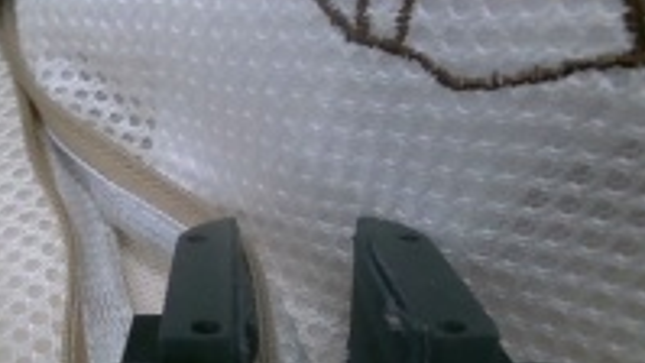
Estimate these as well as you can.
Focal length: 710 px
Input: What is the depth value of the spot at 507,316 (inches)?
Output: Close to 3.7 inches.
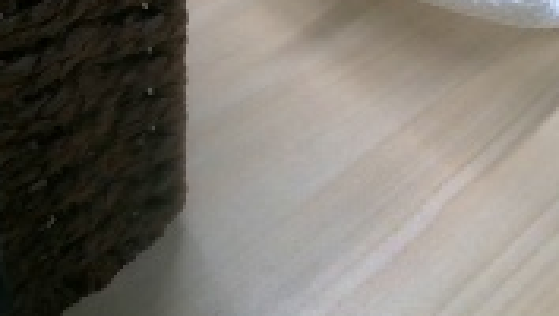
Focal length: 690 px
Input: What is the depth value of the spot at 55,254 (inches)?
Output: Close to 5.9 inches.
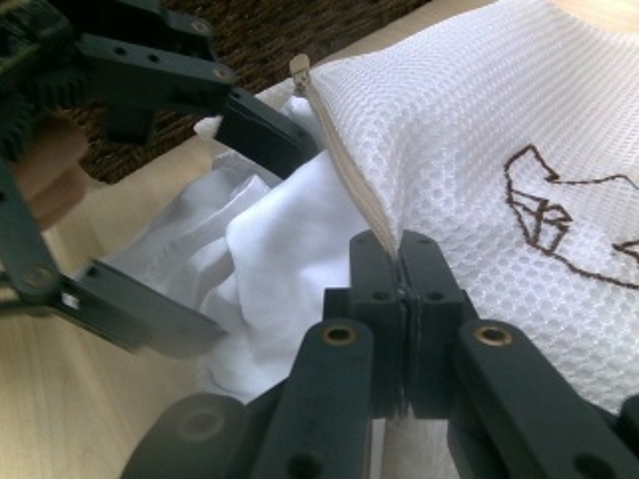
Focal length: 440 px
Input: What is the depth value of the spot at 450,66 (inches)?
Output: Close to 6.3 inches.
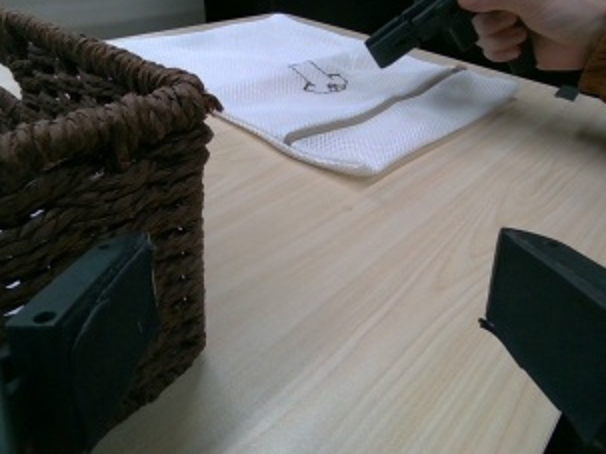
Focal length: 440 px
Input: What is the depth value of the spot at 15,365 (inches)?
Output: Close to 2.3 inches.
